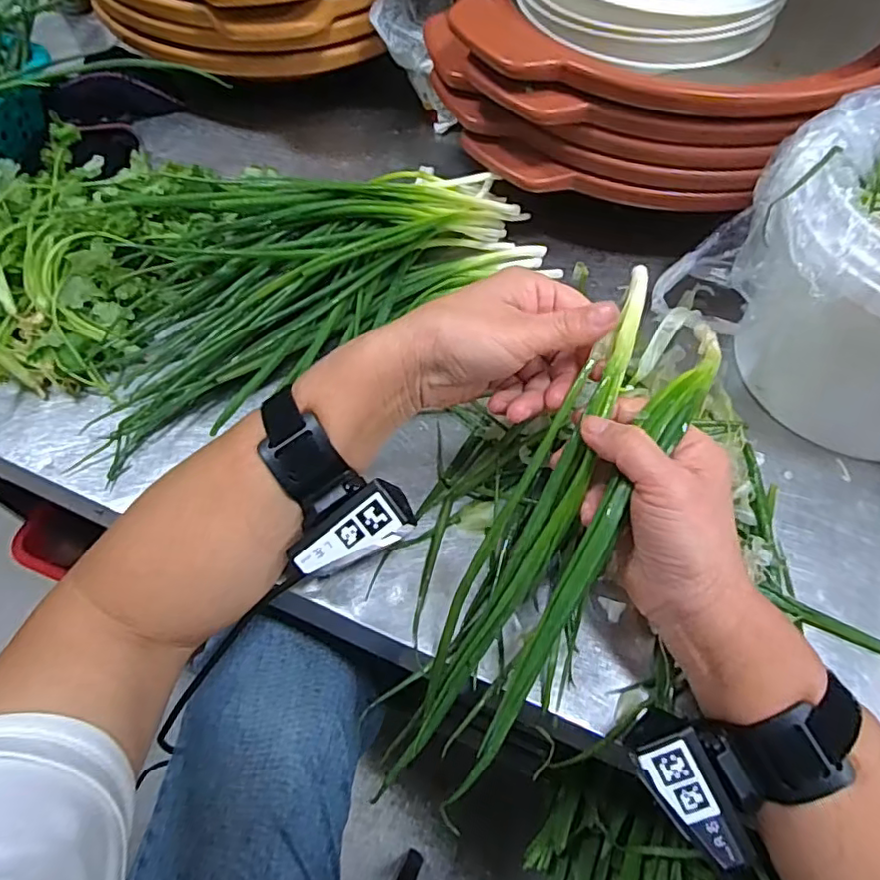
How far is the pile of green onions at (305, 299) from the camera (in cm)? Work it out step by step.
Edges: (107, 473), (544, 251)
Actual size ≈ 37.7 cm
Size in the image = √((544 - 107)² + (473 - 251)²) = 490 px
Focal length ≈ 590 px
Distance from the camera = focal length × actual size / size in the image = 590 × 37.7 / 490 = 45.4 cm
